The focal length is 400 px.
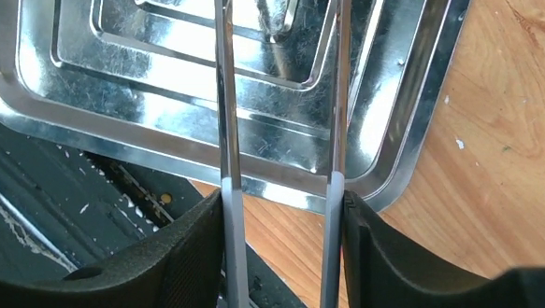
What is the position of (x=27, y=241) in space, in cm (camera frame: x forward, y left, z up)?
(27.4, 16.0, -5.7)

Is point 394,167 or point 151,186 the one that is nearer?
point 394,167

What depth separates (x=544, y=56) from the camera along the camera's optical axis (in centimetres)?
19.9

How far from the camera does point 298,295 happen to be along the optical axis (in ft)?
0.844

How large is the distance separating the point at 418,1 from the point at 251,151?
0.122 meters

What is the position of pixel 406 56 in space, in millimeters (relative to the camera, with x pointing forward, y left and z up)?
(209, -72, 52)

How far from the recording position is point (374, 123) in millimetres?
222

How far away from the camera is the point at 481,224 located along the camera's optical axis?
0.745ft

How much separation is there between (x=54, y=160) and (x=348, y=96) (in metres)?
0.185

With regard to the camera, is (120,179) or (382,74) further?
(120,179)

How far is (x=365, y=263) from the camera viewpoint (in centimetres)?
9.3

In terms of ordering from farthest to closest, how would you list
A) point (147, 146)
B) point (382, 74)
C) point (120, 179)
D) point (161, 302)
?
point (120, 179)
point (147, 146)
point (382, 74)
point (161, 302)

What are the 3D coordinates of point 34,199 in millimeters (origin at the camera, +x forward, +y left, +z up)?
(268, 152, -29)

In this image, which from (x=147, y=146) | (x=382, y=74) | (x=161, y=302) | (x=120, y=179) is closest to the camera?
(x=161, y=302)

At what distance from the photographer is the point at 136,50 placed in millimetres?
232

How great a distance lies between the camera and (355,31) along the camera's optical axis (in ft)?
0.690

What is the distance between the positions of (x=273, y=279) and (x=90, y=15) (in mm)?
192

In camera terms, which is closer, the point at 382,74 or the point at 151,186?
the point at 382,74

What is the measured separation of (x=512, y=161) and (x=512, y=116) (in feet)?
0.084

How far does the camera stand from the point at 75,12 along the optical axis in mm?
232

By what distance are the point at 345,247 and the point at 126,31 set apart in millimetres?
176

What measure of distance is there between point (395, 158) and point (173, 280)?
0.529 ft

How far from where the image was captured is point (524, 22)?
0.644 feet
